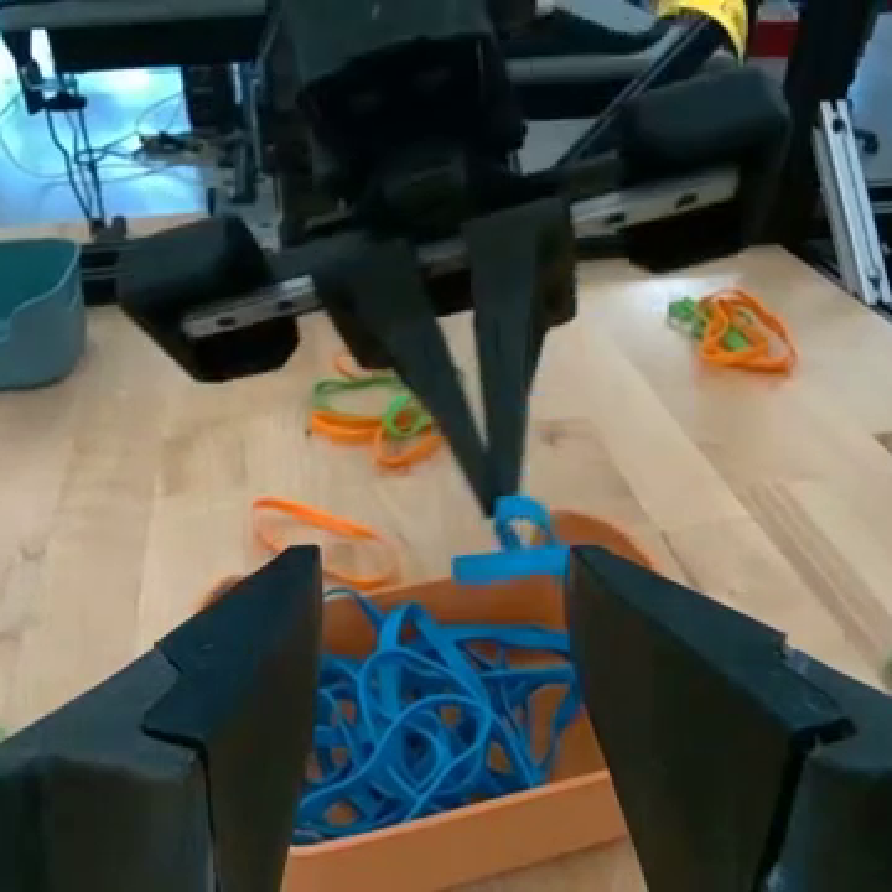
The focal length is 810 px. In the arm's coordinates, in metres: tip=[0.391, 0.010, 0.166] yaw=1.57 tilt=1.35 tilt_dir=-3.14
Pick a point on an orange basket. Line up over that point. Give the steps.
Orange basket: pixel (501, 833)
Going straight down, the gripper lands: below the image
Gap right in the image ≈ 0.015 m
Gap up in the image ≈ 0.040 m
Image right, in the arm's axes = (cos(yaw), sin(yaw)) = (cos(1.57), sin(1.57)) = (0.001, 1.000)
Image up, in the arm's axes = (-sin(yaw), cos(yaw)) = (-1.000, 0.001)
Move = gap right · image right + gap up · image up = 0.015 · (0.001, 1.000) + 0.040 · (-1.000, 0.001) = (-0.040, 0.015) m
Target = tip + move = (0.391, 0.010) + (-0.040, 0.015) = (0.351, 0.025) m
Length of the move = √((-0.040)² + 0.015²) = 0.043 m
Lined up to begin with (within 0.02 m)? 0.043 ≥ 0.02, so no
